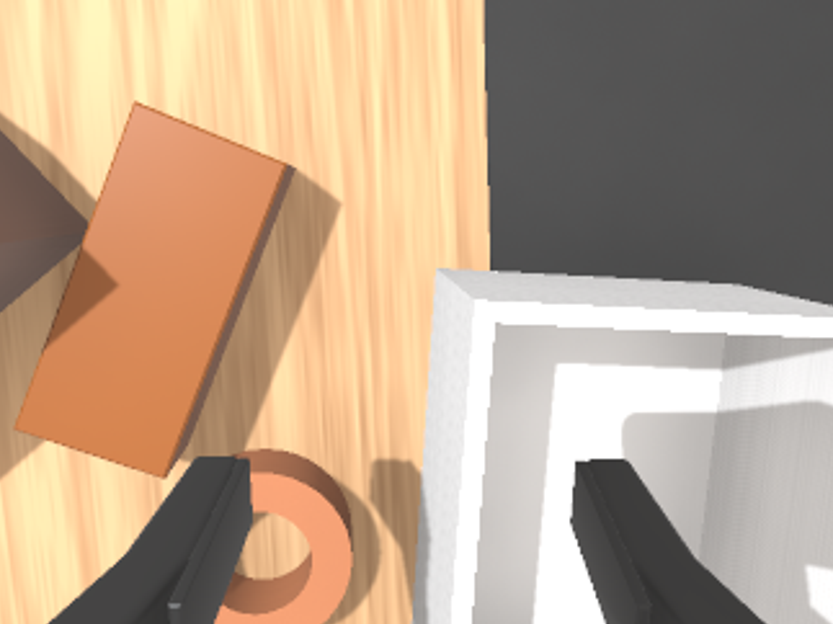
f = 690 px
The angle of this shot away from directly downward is 11°.
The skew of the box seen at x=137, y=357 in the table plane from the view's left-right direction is 68°.
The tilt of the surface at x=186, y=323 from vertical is 90°.
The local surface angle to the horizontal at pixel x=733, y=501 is 90°.
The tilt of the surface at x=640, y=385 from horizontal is 0°.
